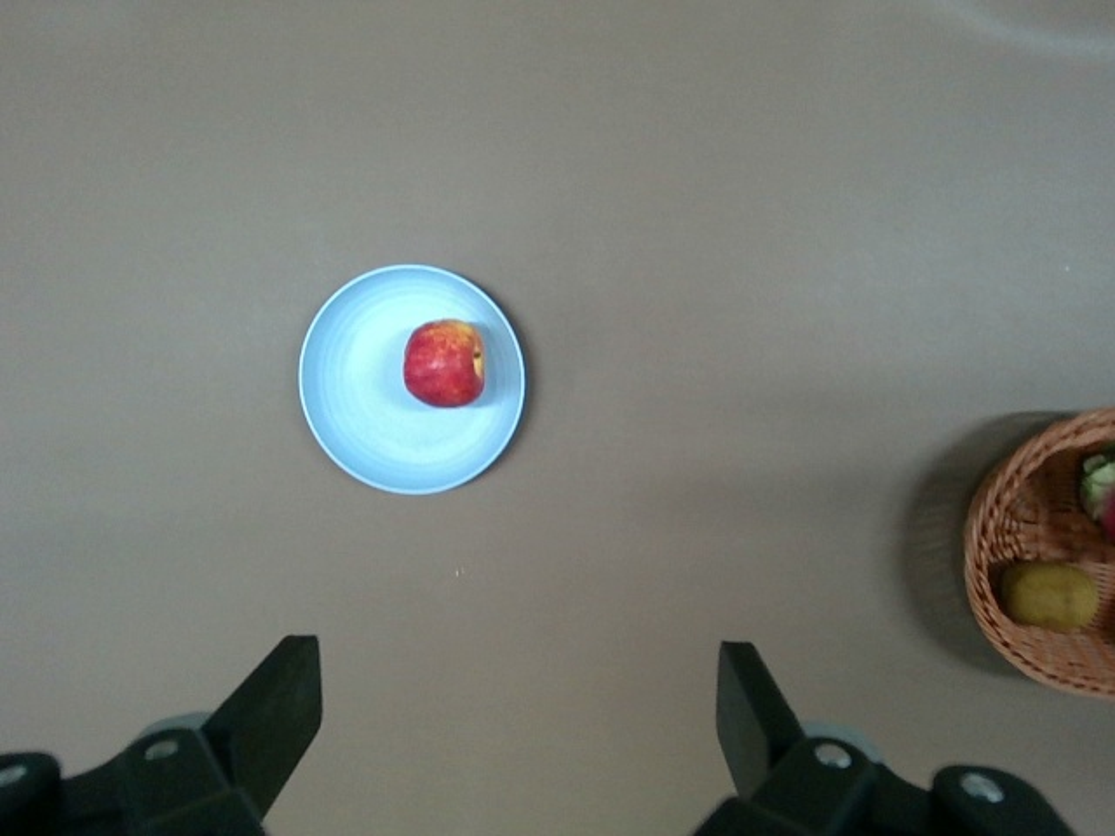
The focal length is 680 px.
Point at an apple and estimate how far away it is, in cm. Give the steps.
Pixel: (443, 356)
Edges: (443, 319), (443, 406)
Span in the image = 406 - 319 = 87 px
Actual span ≈ 7.0 cm
Distance = focal length * actual span / span in the image = 680 * 7.0 / 87 = 54.7 cm
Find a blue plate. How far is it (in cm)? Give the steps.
Pixel: (401, 444)
Edges: (412, 265), (412, 493)
Span in the image = 493 - 265 = 228 px
Actual span ≈ 20.0 cm
Distance = focal length * actual span / span in the image = 680 * 20.0 / 228 = 59.6 cm
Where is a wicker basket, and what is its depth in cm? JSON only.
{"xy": [1023, 514], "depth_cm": 58.4}
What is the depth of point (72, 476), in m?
0.633
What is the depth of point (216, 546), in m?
0.636
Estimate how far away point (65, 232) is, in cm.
60.9
